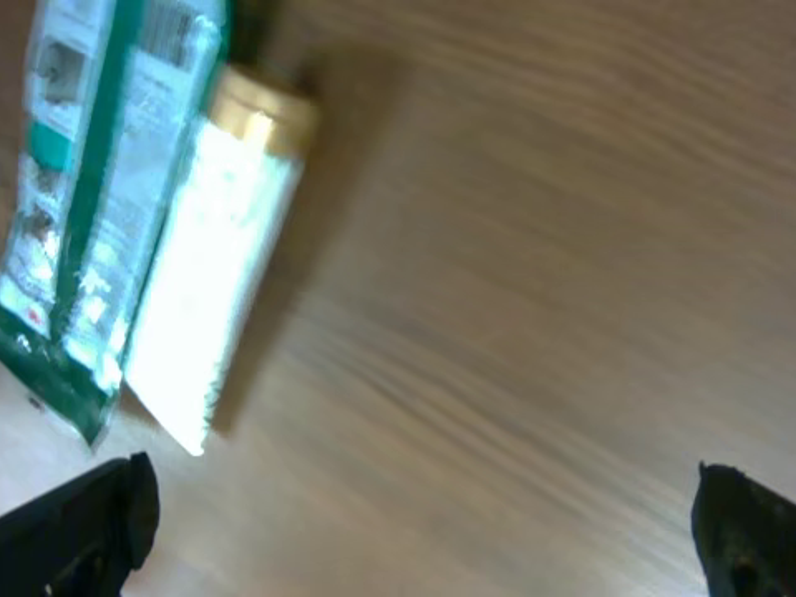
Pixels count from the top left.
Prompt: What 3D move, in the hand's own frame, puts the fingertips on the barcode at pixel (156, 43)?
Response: Left 137 millimetres / up 76 millimetres / forward 241 millimetres.

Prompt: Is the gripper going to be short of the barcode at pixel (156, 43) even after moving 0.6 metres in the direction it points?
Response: No.

